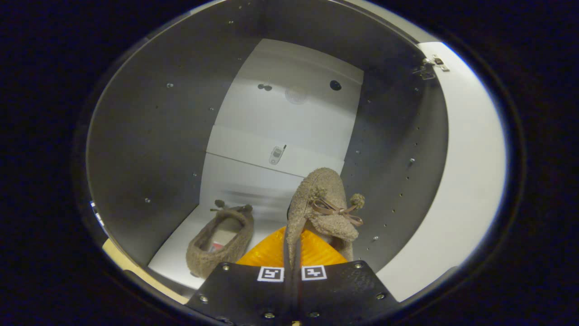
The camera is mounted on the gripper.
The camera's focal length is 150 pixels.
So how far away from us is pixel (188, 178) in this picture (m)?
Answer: 0.244 m
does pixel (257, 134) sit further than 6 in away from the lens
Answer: yes
